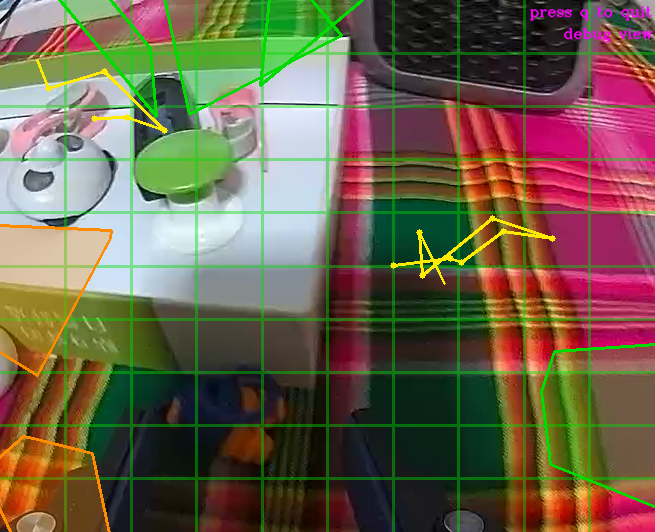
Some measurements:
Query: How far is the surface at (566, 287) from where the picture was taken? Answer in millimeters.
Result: 166 mm.
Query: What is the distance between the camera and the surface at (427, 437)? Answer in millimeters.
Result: 132 mm.
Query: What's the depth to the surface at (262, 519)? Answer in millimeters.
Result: 117 mm.
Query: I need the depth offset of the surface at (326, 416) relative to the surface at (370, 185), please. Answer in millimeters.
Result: -64 mm.
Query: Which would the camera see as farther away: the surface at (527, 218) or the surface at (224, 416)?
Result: The surface at (527, 218).
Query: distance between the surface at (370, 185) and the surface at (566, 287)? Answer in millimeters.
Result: 82 mm.
